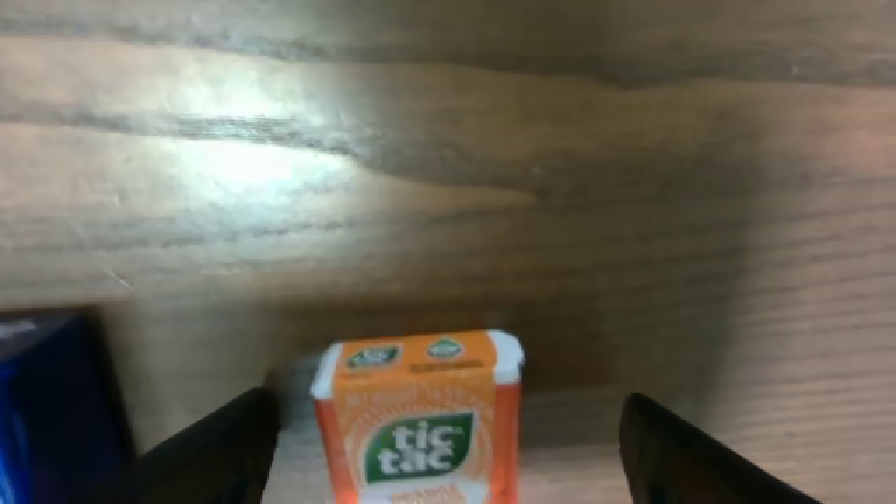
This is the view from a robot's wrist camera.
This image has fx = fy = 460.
The Euclidean distance from the gripper fingertips to the orange mint box at (417, 419) is 0.02 m.
